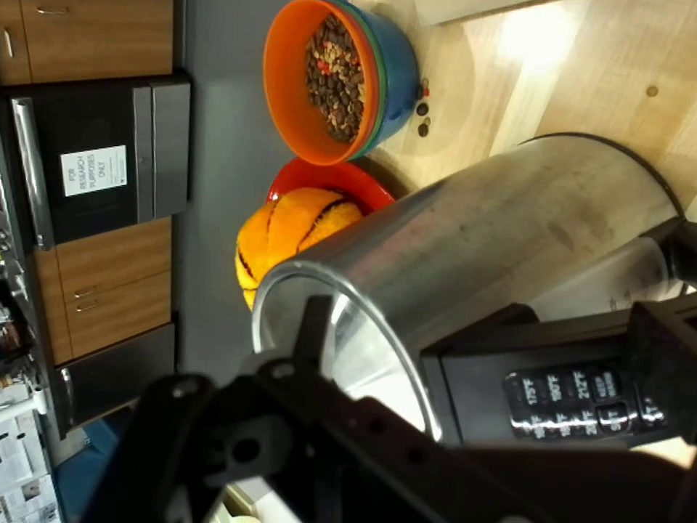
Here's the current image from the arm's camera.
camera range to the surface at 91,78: 107.8 inches
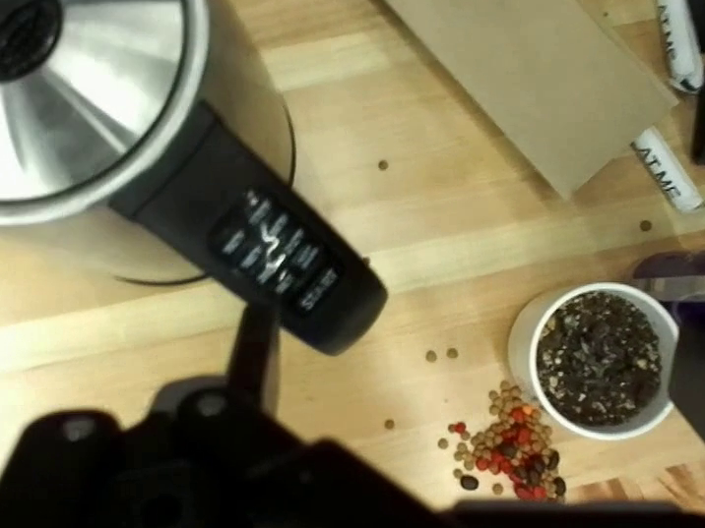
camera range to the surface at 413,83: 17.7 inches
